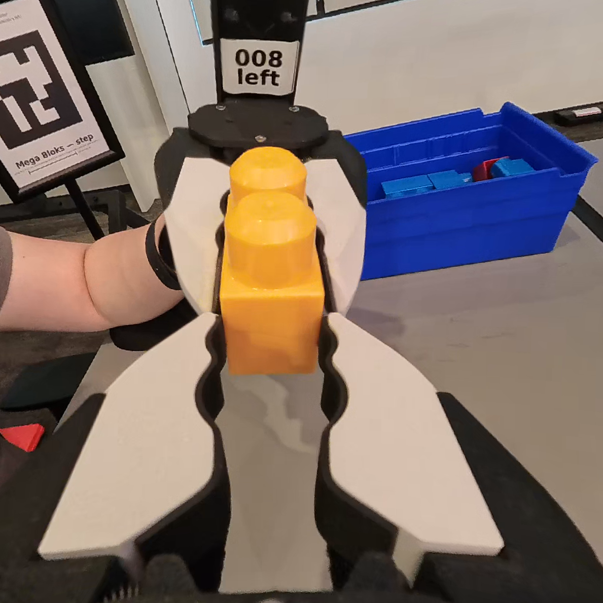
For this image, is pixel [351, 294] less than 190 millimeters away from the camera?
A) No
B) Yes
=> B
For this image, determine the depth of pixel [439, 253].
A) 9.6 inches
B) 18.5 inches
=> B
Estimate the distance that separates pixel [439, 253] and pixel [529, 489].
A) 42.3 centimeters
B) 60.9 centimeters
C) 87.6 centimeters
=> A
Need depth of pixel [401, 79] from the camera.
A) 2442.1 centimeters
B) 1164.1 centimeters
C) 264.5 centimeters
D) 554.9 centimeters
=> C
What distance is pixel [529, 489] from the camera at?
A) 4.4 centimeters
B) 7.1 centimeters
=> B
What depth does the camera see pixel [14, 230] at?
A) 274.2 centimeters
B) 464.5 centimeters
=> A
